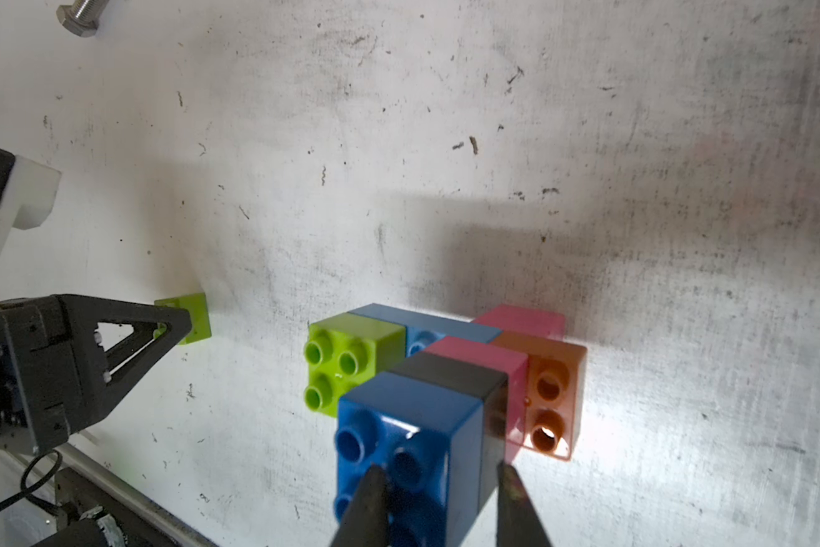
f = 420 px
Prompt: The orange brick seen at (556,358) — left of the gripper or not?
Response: no

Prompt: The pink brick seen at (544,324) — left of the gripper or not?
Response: no

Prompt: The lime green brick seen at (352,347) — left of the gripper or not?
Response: yes

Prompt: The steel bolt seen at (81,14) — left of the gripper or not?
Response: yes

